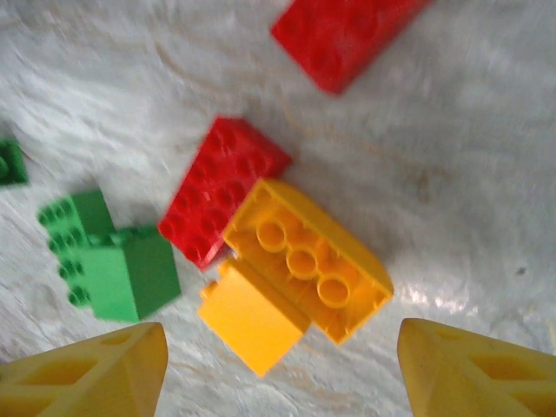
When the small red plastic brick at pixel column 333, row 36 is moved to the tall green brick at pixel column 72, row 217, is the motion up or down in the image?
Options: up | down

down

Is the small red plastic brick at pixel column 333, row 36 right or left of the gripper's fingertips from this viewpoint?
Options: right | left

right

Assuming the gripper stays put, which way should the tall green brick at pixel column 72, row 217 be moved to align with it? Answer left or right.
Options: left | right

right

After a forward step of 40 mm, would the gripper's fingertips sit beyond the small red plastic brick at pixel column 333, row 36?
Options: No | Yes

No

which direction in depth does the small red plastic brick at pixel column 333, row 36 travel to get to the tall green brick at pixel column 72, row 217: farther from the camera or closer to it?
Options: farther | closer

farther

